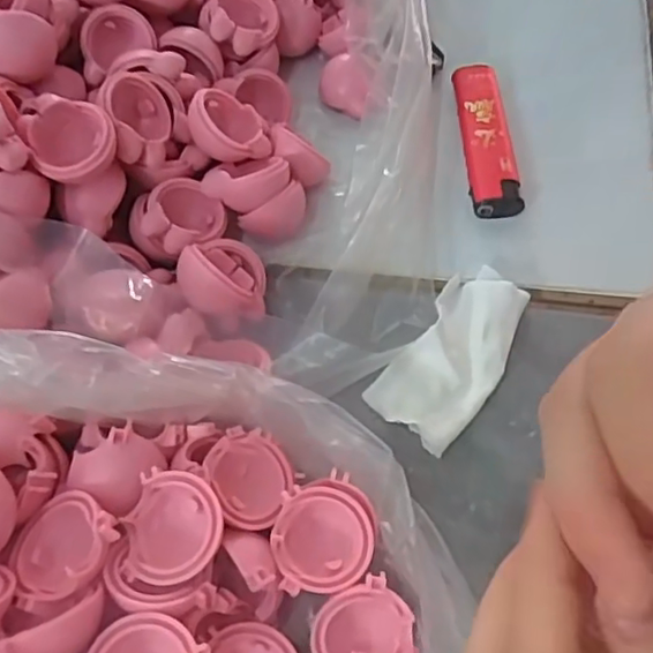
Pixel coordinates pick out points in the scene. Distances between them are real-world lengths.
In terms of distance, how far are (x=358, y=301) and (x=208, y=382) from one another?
7.7cm

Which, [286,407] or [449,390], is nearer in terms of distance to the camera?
[286,407]

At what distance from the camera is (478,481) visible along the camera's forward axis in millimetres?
226

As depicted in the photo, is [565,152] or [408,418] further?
[565,152]

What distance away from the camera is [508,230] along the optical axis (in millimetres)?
275

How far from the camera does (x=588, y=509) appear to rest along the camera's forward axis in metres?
0.147

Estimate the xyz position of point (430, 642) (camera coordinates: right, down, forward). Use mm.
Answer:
(31, 94, 201)

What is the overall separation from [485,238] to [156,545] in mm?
169

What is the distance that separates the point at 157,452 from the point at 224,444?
0.81 inches

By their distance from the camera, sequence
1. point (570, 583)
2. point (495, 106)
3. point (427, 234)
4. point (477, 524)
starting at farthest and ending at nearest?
point (495, 106) → point (427, 234) → point (477, 524) → point (570, 583)

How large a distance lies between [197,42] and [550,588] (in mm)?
241

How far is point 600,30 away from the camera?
1.082 ft

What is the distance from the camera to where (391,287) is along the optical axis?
0.266m

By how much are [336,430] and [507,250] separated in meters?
0.109

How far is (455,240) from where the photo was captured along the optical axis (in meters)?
0.270

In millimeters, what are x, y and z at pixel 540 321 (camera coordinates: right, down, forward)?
(80, -2, 256)

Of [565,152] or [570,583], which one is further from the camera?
[565,152]

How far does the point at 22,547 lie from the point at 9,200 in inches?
4.39

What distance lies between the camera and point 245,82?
295 mm

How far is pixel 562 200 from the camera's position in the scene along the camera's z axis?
28.0cm

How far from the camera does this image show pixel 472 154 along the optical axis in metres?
0.283

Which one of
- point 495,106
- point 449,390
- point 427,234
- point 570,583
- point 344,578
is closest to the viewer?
point 570,583

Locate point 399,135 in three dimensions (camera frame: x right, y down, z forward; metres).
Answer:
(0.029, -0.076, 0.275)
